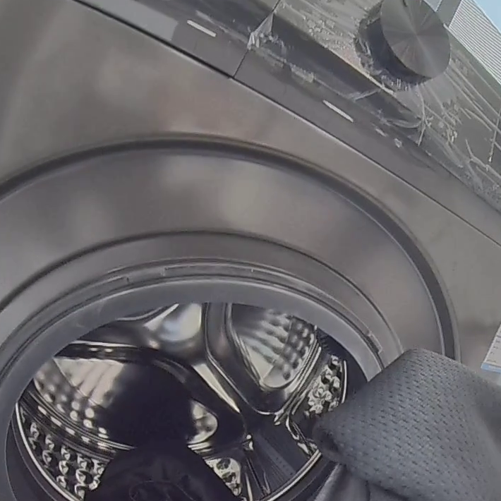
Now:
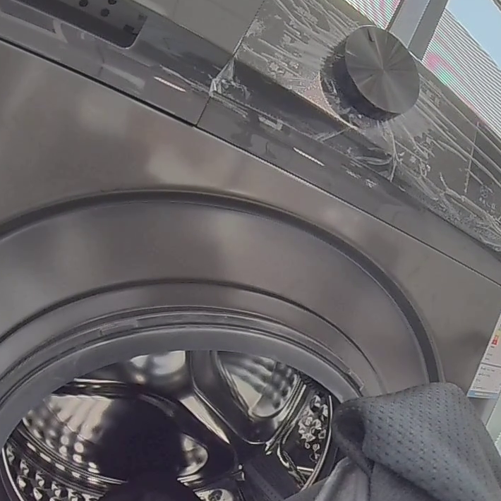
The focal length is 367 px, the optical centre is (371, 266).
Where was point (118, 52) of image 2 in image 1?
[157, 0]
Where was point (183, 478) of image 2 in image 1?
[193, 446]
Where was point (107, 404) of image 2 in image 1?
[119, 369]
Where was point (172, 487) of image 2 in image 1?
[182, 453]
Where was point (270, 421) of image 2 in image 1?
[280, 392]
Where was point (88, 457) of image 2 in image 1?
[98, 422]
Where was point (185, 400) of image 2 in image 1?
[198, 367]
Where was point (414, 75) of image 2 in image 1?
[445, 42]
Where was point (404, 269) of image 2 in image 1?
[427, 233]
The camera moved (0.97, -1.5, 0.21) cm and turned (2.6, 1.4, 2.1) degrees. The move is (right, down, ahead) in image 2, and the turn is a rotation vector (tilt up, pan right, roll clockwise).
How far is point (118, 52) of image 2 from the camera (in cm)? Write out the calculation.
In image 1: (157, 0)
Lens distortion: too large to triangulate
Depth by eye ≈ 13.8 cm
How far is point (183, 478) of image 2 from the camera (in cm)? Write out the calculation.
In image 1: (193, 446)
Lens distortion: too large to triangulate
Depth by eye ≈ 50.4 cm
